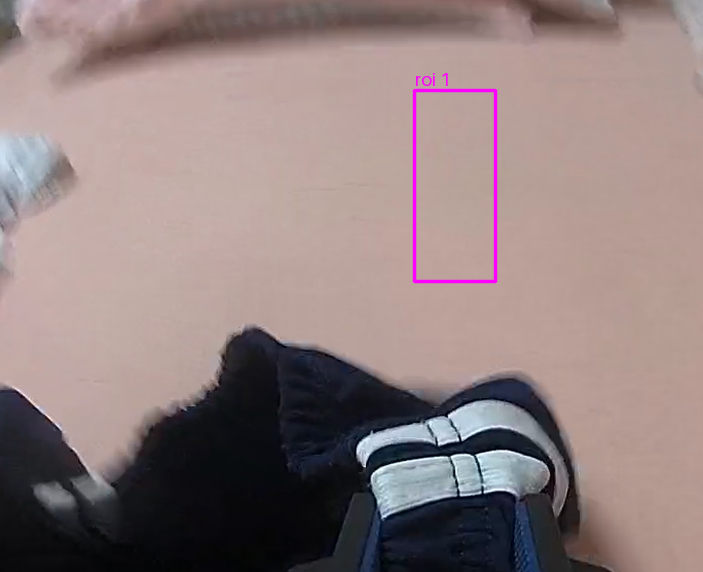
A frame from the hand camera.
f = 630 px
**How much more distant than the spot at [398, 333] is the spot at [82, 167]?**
about 30.8 centimetres

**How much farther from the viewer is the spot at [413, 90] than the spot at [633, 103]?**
about 9.2 centimetres

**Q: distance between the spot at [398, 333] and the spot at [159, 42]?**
about 82.7 centimetres

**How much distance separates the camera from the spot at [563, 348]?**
about 37.0 centimetres

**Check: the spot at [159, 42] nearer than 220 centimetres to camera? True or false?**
true

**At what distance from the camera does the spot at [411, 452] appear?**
about 13.3 centimetres

